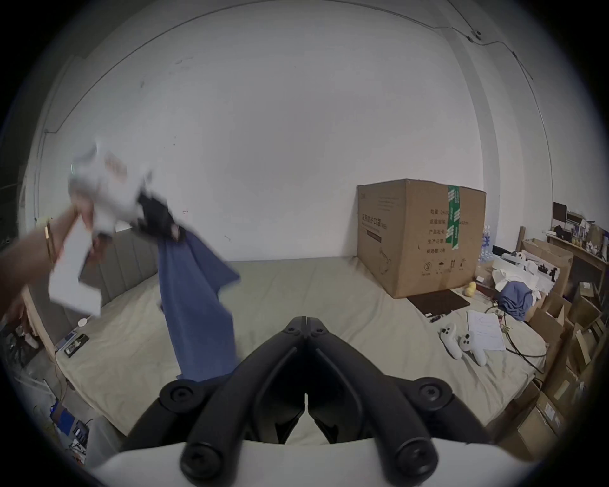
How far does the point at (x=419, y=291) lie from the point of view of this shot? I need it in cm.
Estimated at 68.2 cm.
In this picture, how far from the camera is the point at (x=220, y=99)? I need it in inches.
It's about 37.2 in away.
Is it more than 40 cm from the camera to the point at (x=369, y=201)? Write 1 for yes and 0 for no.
1
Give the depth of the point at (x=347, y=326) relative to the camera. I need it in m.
I'd estimate 0.549 m.
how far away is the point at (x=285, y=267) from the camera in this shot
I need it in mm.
About 1091 mm.
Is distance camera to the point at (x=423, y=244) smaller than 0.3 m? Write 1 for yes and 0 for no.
0
